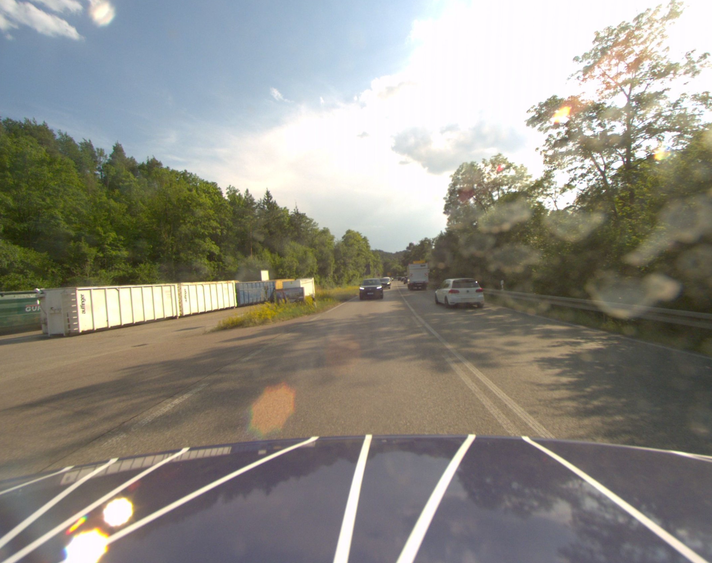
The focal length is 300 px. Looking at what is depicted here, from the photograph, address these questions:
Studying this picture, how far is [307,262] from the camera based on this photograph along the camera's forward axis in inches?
1849

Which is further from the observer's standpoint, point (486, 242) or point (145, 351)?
point (486, 242)

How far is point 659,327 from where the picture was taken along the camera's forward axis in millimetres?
6697

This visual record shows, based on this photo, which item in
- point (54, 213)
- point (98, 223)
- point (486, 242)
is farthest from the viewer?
point (98, 223)

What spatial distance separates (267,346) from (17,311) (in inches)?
825

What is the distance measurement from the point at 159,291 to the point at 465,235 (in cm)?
2446

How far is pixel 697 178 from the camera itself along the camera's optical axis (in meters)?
6.95

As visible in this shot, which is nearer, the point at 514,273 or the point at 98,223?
the point at 514,273

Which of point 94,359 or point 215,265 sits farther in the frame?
point 215,265

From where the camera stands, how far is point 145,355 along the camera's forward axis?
9.88m

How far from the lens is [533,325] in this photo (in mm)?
9422

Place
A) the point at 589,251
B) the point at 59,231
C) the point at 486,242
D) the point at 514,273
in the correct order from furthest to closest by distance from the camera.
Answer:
1. the point at 59,231
2. the point at 486,242
3. the point at 514,273
4. the point at 589,251

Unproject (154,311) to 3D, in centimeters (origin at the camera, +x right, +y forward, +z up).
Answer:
(-1322, 2076, -199)

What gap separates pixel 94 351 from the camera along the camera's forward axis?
491 inches

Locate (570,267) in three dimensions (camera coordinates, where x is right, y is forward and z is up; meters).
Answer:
(8.48, 11.65, 0.56)

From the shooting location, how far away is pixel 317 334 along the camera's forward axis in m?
9.64

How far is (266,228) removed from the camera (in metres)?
54.4

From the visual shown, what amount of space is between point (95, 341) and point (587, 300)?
2167cm

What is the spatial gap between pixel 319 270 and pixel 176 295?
104ft

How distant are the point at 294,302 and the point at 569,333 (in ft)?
47.8

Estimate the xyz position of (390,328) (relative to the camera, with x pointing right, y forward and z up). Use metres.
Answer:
(1.17, 10.03, -1.54)

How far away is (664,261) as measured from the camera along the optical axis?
271 inches

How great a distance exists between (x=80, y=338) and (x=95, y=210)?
1275 inches
